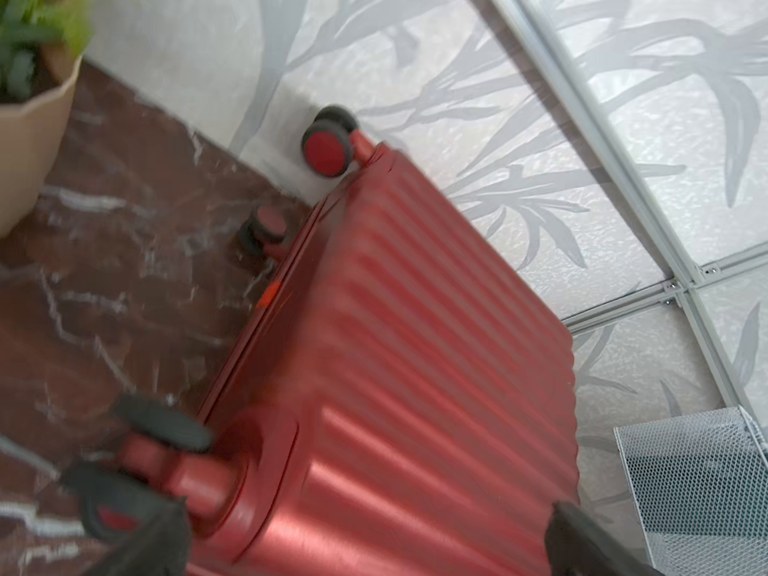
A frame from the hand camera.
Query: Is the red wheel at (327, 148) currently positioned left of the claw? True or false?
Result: True
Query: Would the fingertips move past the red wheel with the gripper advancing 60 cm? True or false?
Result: True
